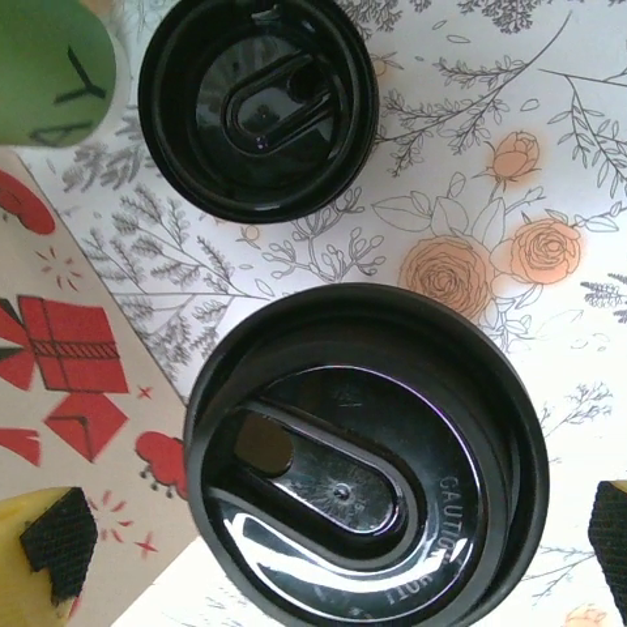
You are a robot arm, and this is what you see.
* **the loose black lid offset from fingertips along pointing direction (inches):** 6
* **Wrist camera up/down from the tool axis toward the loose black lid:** up
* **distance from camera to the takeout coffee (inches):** 4
